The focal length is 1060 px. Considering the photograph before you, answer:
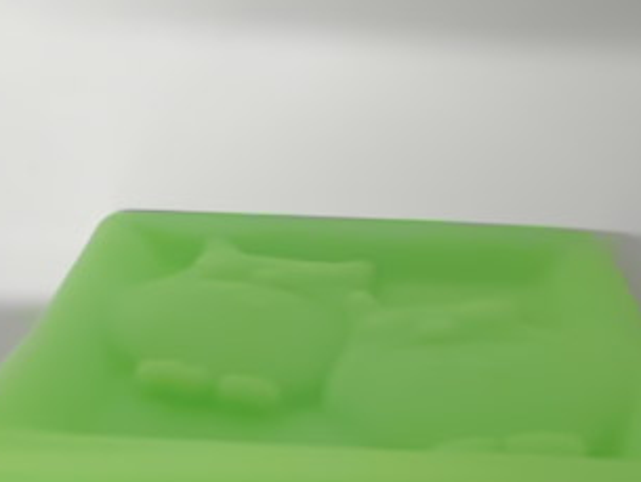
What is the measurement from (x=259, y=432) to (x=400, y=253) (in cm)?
2.7

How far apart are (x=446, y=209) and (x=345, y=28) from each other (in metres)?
0.021

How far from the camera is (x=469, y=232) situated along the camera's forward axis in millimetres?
103

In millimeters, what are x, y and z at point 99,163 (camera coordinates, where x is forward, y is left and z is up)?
(109, 22, 8)

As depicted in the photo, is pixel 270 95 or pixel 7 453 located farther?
pixel 270 95

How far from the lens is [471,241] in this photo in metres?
0.099

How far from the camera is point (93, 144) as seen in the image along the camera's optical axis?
0.355 ft

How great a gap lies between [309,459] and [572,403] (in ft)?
0.070

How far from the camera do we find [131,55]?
0.345 feet

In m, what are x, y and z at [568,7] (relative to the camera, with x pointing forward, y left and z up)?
(0.102, -0.024, 0.023)

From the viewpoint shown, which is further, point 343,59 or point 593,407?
point 343,59

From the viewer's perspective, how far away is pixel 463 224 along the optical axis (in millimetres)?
107

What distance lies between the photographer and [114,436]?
7.2cm

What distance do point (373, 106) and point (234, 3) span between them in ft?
0.055

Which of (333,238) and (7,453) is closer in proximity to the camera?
(7,453)

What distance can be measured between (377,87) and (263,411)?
0.040m

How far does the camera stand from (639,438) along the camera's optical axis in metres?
0.075

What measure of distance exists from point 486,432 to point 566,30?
4.5 centimetres

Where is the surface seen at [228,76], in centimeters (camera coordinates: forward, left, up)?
(10.5, 0.9, 1.6)

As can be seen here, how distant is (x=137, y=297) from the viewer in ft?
0.293

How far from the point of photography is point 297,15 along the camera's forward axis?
0.103 m
